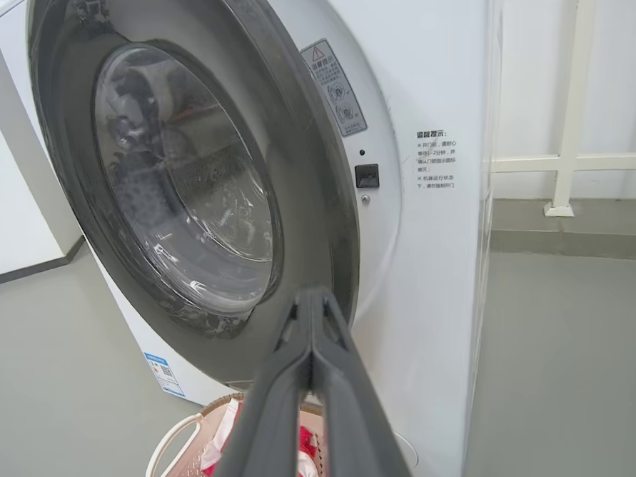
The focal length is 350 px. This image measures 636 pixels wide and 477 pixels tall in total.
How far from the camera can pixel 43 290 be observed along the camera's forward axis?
1.373 meters

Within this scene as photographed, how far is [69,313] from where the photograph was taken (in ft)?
3.802

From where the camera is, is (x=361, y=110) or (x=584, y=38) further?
(x=584, y=38)

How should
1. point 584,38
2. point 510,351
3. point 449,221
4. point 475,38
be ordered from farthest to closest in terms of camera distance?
point 584,38 → point 510,351 → point 449,221 → point 475,38

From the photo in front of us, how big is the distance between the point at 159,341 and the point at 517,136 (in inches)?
45.11

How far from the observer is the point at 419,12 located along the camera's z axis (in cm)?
25.6

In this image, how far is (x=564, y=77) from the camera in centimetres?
100.8

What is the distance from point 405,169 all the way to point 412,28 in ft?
0.328

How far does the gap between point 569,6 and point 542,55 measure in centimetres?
12.0

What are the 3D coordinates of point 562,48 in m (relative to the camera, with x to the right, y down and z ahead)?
(0.653, -0.508, 0.991)

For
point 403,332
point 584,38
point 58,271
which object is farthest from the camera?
point 58,271

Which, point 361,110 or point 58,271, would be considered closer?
point 361,110

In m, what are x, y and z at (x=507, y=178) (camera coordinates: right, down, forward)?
(0.616, -0.194, 1.189)

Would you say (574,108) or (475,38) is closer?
(475,38)

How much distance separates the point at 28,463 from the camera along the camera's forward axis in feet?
2.015

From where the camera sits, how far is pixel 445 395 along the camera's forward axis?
0.387 metres

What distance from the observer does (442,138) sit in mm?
282

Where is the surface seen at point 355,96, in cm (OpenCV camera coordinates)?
(3.1, -12.1, 31.2)

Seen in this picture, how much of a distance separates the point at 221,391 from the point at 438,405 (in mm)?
379

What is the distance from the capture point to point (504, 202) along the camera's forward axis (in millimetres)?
1218

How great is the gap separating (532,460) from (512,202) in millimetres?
905

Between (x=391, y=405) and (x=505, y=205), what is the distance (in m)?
0.982

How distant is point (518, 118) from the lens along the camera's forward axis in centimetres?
110.5
